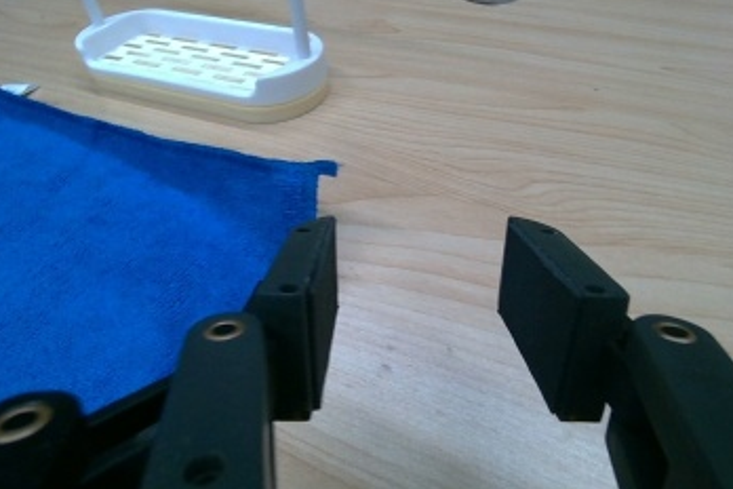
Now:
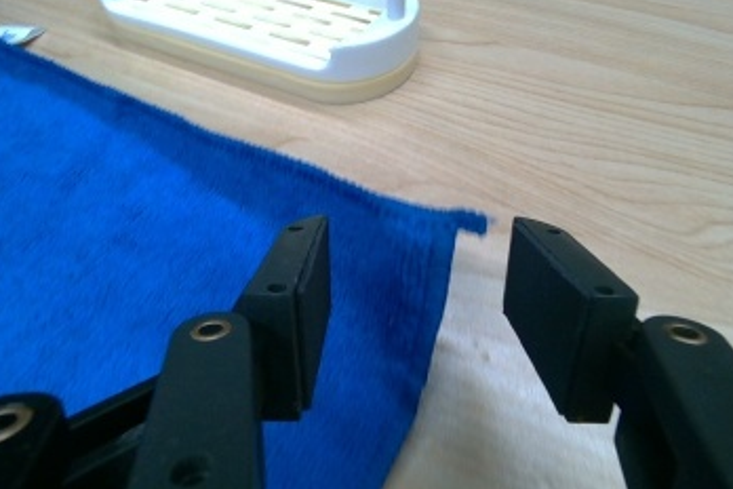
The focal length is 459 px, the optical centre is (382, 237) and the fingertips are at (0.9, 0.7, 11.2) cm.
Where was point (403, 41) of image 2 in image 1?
[312, 73]
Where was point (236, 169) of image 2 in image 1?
[181, 163]
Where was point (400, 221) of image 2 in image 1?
[283, 173]
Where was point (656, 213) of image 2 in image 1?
[494, 178]
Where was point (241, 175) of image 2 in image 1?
[184, 168]
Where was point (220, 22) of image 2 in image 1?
[176, 70]
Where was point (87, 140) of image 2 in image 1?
[71, 157]
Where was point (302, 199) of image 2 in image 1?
[226, 176]
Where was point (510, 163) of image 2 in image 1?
[391, 153]
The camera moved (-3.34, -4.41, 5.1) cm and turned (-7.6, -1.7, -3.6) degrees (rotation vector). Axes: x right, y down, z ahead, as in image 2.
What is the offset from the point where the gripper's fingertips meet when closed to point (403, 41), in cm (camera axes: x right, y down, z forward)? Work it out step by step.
Same point in image 1: (312, 73)
Lens distortion: small
With the camera's turn undone = (312, 73) rotated by (7.6, 1.7, 3.6) degrees = (335, -3)
Disparity in x = 335 - 403 = -68 px
Pixels from centre = 335 - 382 = -47 px
Depth = (focal length × move right - pixels from centre × move ahead) / disparity = (459 × (-3.34) - (-47) × 5.1) / (-68) = (-1533.06 - (-239.7)) / (-68) = -1293.36 / (-68) = 19.0 cm
Right of the camera = (x - centre x) × depth / focal length = (403 - 382) × 19.0 / 459 = 0.9 cm
Down from the camera = (y - centre y) × depth / focal length = (41 - 237) × 19.0 / 459 = -8.1 cm
From the fingertips = (right, down, depth) - fingertips = (0.9, -8.1, 19.0) - (0.9, 0.7, 11.2) = (0.0, -8.8, 7.8) cm
Would the fingertips close on that exact spot? no
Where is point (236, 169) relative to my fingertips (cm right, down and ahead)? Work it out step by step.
Same point in image 1: (181, 163)
Lens distortion: small
With the camera's turn undone = (181, 163) rotated by (7.6, 1.7, 3.6) degrees = (198, 88)
Disparity in y = 88 - 169 = -81 px
Pixels from centre = 88 - 237 = -149 px
Depth = (focal length × move down - pixels from centre × move ahead) / disparity = (459 × (-4.41) - (-149) × 5.1) / (-81) = (-2024.19 - (-759.9)) / (-81) = -1264.29 / (-81) = 15.6 cm
Right of the camera = (x - centre x) × depth / focal length = (236 - 382) × 15.6 / 459 = -5.0 cm
Down from the camera = (y - centre y) × depth / focal length = (169 - 237) × 15.6 / 459 = -2.3 cm
From the fingertips = (right, down, depth) - fingertips = (-5.0, -2.3, 15.6) - (0.9, 0.7, 11.2) = (-5.9, -3.0, 4.4) cm
Would the fingertips close on that exact spot? no
